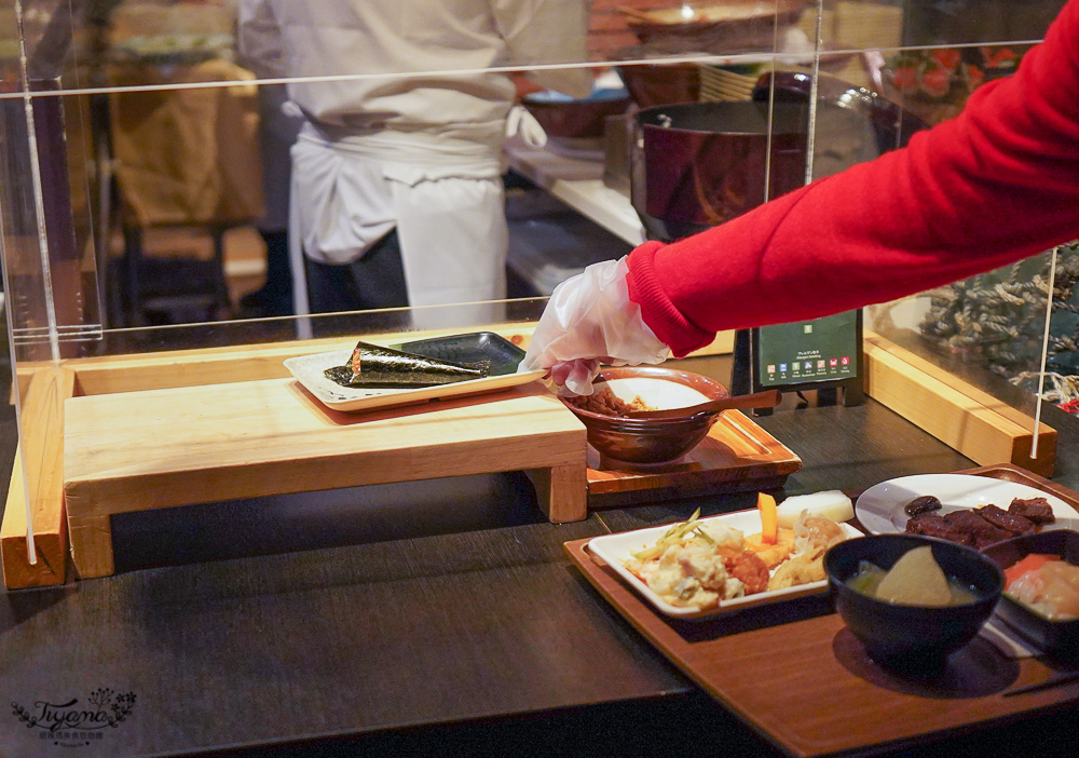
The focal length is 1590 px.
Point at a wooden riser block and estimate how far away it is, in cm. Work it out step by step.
Location: (298, 448)
Endpoints: (65, 461), (583, 435)
Apparent size = √((583 - 65)² + (461 - 435)²) = 519 px
Real size ≈ 43.4 cm
Distance from the camera = focal length × real size / apparent size = 1590 × 43.4 / 519 = 133.0 cm
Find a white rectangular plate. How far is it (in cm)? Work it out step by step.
Location: (649, 539)
Endpoints: (588, 547), (825, 580)
Apparent size = √((825 - 588)² + (580 - 547)²) = 239 px
Real size ≈ 18.8 cm
Distance from the camera = focal length × real size / apparent size = 1590 × 18.8 / 239 = 125.1 cm
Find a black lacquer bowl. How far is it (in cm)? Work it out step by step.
Location: (904, 619)
Endpoints: (829, 586), (991, 610)
Apparent size = √((991 - 829)² + (610 - 586)²) = 164 px
Real size ≈ 11.2 cm
Distance from the camera = focal length × real size / apparent size = 1590 × 11.2 / 164 = 108.6 cm
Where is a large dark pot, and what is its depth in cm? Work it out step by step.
Location: (738, 148)
Endpoints: (630, 189), (902, 109)
Apparent size = √((902 - 630)² + (189 - 109)²) = 284 px
Real size ≈ 32.7 cm
Distance from the camera = focal length × real size / apparent size = 1590 × 32.7 / 284 = 183.1 cm
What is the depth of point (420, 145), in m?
2.04
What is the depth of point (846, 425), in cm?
157.7
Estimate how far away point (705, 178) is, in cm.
184.8
